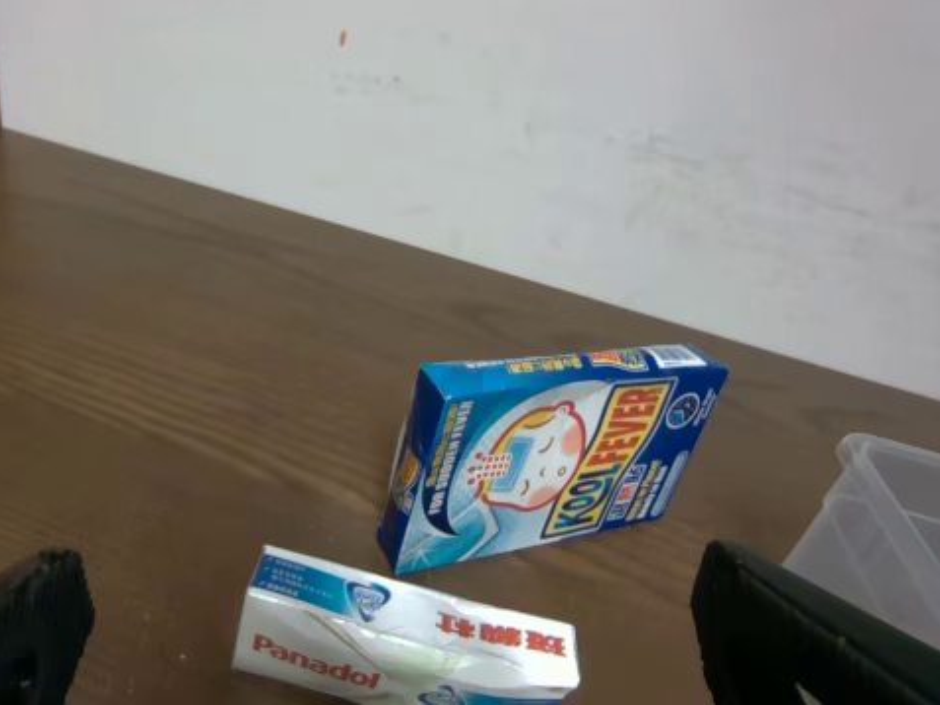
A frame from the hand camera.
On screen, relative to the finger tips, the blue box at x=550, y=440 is higher.
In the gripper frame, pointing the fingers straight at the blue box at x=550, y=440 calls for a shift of 3 inches right and 4 inches down.
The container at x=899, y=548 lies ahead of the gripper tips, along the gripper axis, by 4 inches.
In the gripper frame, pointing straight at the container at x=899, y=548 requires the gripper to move down.
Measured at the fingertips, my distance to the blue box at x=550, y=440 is 8 inches.
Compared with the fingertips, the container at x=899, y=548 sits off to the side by 8 inches right.
